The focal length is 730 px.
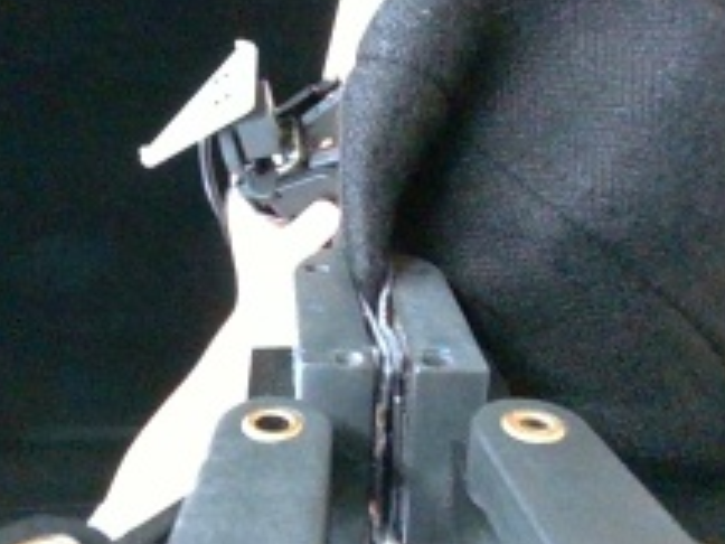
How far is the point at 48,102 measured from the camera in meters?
1.155

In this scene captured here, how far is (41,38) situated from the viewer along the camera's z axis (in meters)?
1.118

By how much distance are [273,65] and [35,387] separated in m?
0.742

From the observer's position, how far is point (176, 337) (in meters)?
1.407

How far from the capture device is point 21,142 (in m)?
1.158

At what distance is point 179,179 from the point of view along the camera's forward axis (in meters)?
1.298

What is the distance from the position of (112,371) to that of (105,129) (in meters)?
0.468

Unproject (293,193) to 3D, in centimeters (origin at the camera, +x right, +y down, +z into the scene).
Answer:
(-4.1, -4.6, 42.7)

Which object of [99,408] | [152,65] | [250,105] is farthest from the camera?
[99,408]

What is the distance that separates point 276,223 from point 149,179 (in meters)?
0.912

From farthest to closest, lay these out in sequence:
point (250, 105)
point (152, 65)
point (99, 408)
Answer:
point (99, 408) → point (152, 65) → point (250, 105)

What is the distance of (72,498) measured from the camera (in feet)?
4.660

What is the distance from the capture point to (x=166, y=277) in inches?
53.30

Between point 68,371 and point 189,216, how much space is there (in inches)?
14.68

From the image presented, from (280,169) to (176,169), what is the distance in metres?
0.904

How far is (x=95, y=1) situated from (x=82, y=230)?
387 mm

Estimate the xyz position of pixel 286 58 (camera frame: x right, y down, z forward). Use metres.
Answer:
(-0.138, -0.384, 1.302)

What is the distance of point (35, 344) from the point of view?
1.291m

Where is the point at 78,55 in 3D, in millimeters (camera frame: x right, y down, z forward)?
(-465, -355, 1152)

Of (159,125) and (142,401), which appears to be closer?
(159,125)

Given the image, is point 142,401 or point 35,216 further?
point 142,401

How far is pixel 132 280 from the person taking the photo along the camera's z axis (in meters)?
1.327
